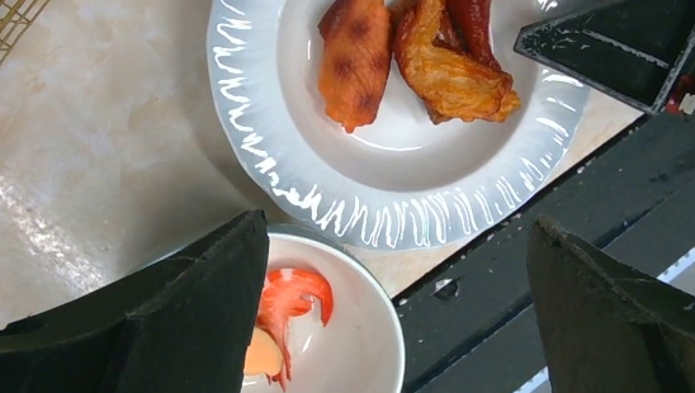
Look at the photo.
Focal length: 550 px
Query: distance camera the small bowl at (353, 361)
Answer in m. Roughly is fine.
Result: about 0.32 metres
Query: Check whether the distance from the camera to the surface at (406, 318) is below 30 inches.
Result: yes
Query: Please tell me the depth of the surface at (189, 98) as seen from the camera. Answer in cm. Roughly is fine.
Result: about 29 centimetres
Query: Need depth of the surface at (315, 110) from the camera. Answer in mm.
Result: about 304 millimetres
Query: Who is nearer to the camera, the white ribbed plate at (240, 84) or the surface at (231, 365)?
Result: the surface at (231, 365)
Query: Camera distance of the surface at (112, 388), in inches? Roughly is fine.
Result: about 3 inches
